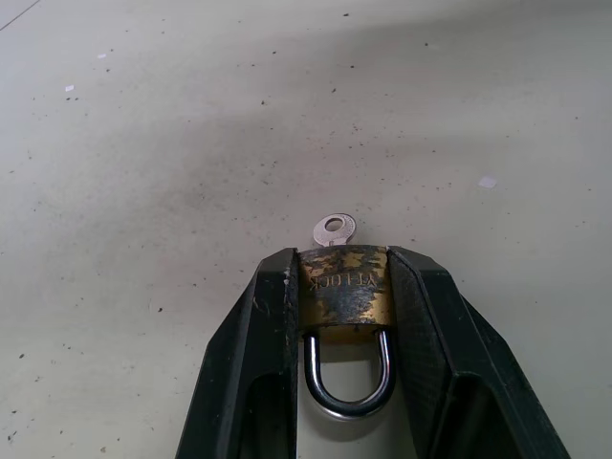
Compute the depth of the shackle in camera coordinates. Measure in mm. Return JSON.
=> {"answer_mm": 89}
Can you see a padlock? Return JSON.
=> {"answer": true}
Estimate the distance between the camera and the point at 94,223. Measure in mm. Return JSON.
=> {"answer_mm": 131}
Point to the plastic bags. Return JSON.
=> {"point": null}
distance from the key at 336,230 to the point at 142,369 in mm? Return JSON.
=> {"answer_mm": 64}
